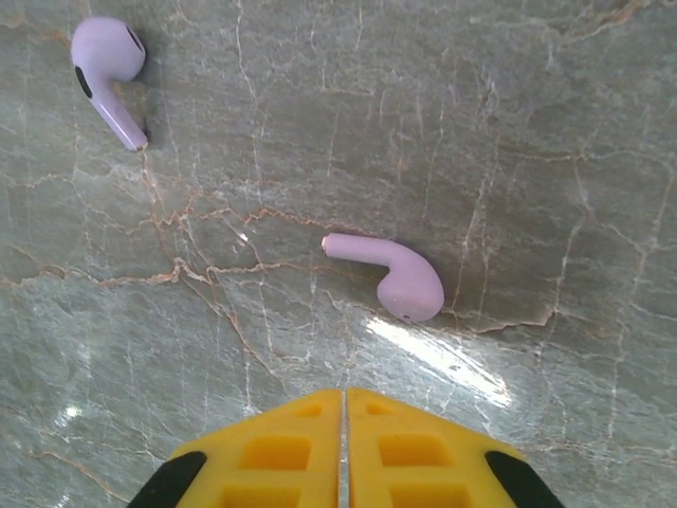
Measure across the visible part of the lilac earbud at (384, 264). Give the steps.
Real span ~ 2.9 cm
Opposite edges: (351, 235), (437, 312)
Span in the image = sqrt((437 - 351)**2 + (312 - 235)**2) = 115 px
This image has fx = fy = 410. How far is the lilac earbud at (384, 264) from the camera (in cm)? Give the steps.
Depth = focal length * real span / span in the image = 410 * 2.9 / 115 = 10.3 cm
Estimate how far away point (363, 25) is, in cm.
9.1
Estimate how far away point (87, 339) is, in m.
0.158
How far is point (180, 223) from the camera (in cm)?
12.5
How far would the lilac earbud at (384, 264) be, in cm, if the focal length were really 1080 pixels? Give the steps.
Depth = focal length * real span / span in the image = 1080 * 2.9 / 115 = 27.2 cm
